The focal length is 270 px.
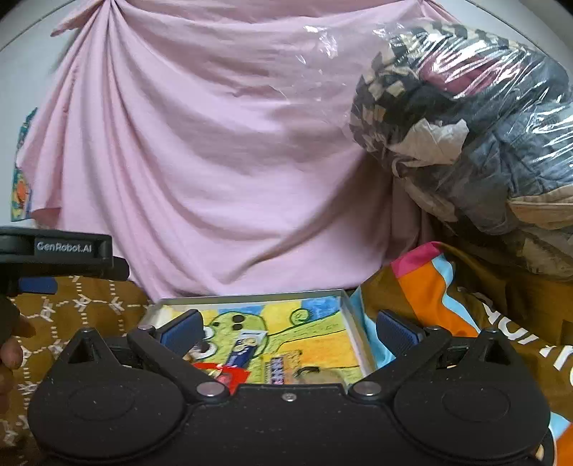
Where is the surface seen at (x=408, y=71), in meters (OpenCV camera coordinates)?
(0.156, -0.229, 0.271)

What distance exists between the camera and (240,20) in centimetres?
49.3

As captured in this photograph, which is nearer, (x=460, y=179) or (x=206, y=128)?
(x=460, y=179)

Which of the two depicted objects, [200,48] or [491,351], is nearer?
[491,351]

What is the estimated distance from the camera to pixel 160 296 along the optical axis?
1.557 feet

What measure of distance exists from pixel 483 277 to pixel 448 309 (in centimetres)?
7.7

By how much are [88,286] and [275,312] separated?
0.344 meters

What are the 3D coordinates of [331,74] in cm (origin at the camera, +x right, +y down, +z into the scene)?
(7.5, -31.2, 40.9)

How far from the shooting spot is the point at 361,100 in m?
0.340

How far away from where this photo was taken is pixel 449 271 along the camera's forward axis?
0.343 metres

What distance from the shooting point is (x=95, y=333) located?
71 mm

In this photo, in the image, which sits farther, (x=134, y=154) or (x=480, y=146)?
(x=134, y=154)

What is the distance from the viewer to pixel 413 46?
0.265 m

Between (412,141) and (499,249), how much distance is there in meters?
0.209

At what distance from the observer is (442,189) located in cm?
34.6

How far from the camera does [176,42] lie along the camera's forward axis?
457mm

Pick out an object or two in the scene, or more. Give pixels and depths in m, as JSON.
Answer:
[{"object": "red packet", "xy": [226, 375], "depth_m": 0.280}, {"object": "colourful bag", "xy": [430, 287], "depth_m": 0.339}, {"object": "blue stick packet", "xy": [247, 350], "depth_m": 0.359}]

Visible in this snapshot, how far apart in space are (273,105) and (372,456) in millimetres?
598
